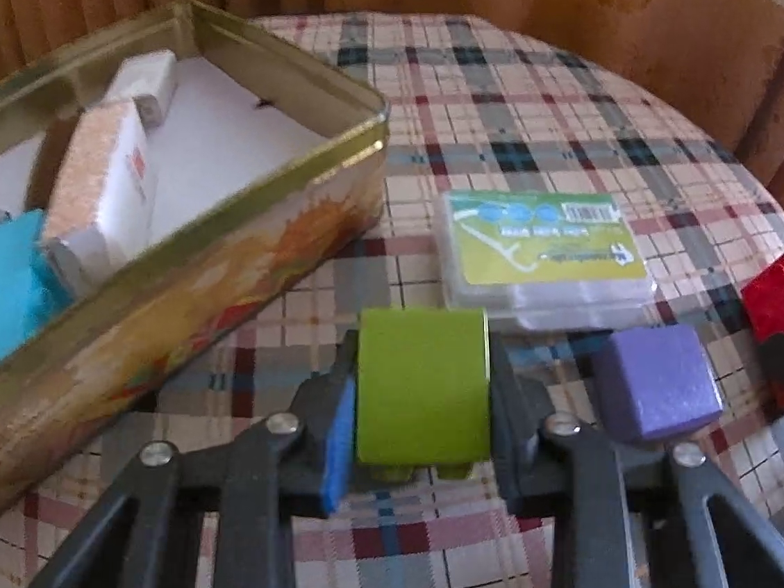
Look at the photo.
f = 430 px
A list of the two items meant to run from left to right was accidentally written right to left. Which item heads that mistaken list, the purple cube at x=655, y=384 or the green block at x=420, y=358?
The purple cube
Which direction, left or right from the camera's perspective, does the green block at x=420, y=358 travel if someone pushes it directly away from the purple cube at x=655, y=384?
Left
